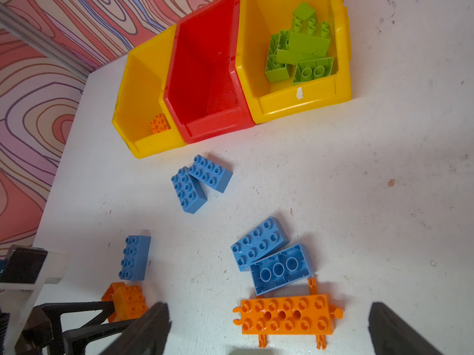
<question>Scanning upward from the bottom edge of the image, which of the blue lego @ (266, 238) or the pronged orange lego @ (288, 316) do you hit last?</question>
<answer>The blue lego.</answer>
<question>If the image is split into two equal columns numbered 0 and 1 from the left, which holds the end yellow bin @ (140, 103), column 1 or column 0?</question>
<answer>Column 0.</answer>
